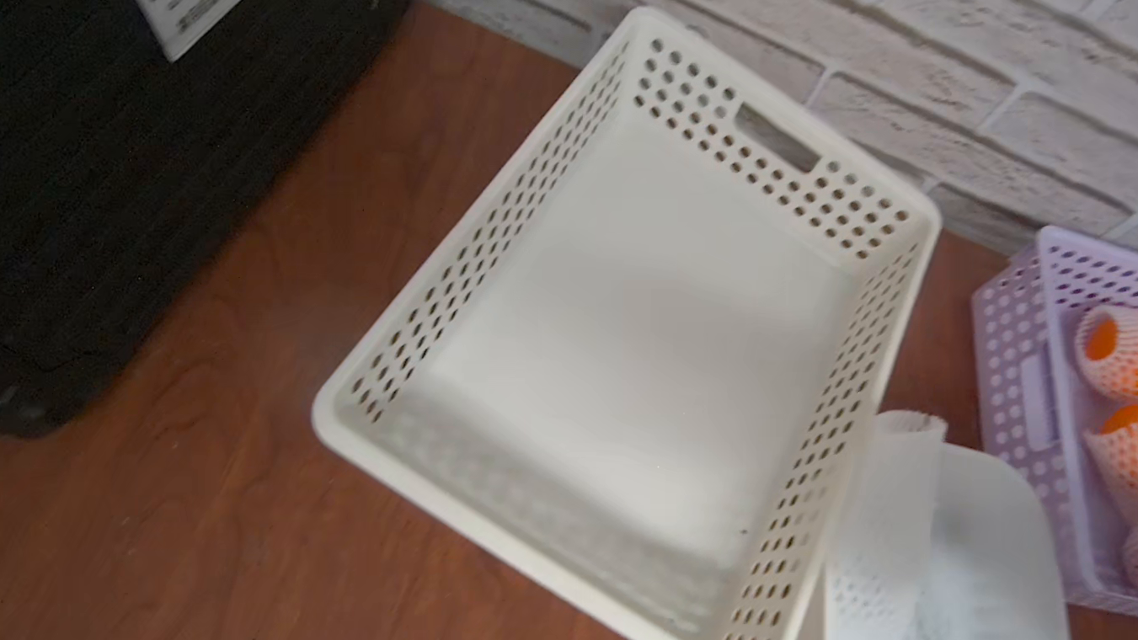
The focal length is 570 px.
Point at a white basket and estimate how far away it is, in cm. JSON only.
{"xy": [613, 386], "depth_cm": 39.3}
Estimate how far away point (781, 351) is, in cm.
43.3
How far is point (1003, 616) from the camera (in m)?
0.38
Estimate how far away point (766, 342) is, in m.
0.43
